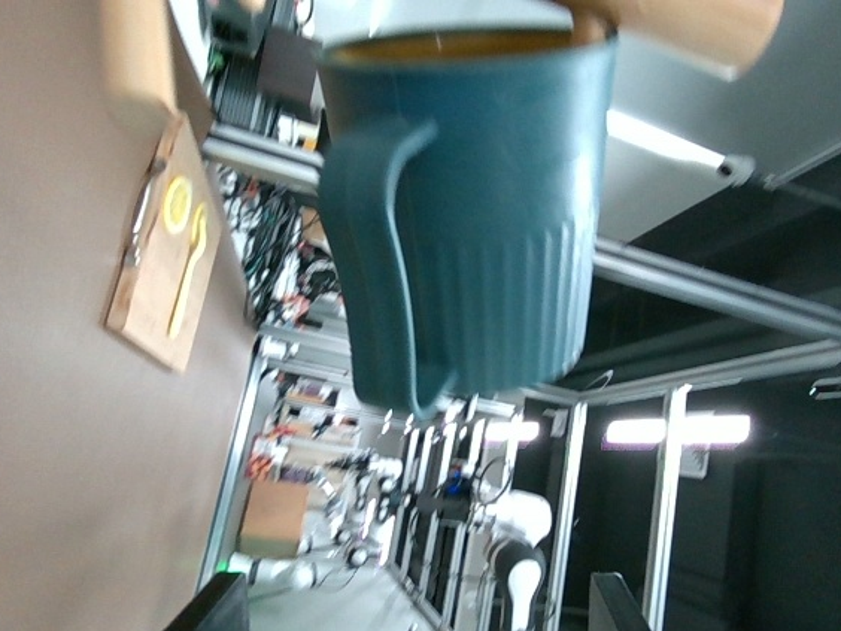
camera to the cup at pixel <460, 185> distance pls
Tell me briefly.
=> Maybe 16.1 cm.
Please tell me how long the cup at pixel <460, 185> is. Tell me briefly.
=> Approximately 11.8 cm.
